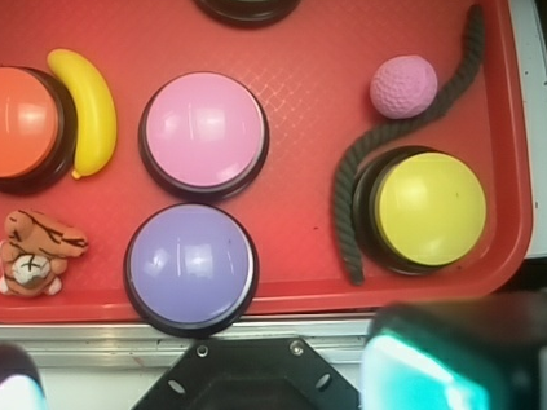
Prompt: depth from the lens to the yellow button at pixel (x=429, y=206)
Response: 27.4 cm.

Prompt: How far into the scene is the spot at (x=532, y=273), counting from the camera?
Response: 33.2 cm.

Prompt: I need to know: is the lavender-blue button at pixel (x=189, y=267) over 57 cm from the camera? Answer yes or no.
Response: No.

